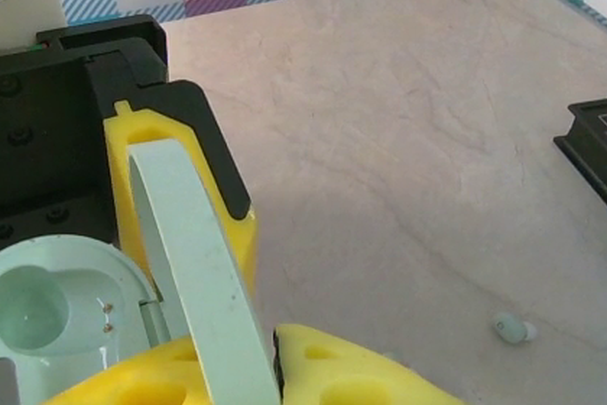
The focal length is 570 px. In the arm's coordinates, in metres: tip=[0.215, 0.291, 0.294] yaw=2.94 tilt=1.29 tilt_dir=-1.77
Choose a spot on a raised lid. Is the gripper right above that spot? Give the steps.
Raised lid: at (200, 258)
Going straight down, the gripper lands at: (252, 358)
Error right in the image ≈ -0.007 m
Error up in the image ≈ 0.000 m
Image right, in the arm's axes = (cos(yaw), sin(yaw)) = (cos(2.94), sin(2.94)) = (-0.980, 0.200)
Image up, in the arm's axes = (-sin(yaw), cos(yaw)) = (-0.200, -0.980)
Move = error right · image right + error up · image up = -0.007 · (-0.980, 0.200) + 0.000 · (-0.200, -0.980) = (0.007, -0.001) m
Goal = tip + move = (0.215, 0.291) + (0.007, -0.001) = (0.222, 0.290) m
Length of the move = √(0.007² + (-0.001)²) = 0.007 m
Lined up (within 0.02 m)? 0.007 < 0.02, so yes
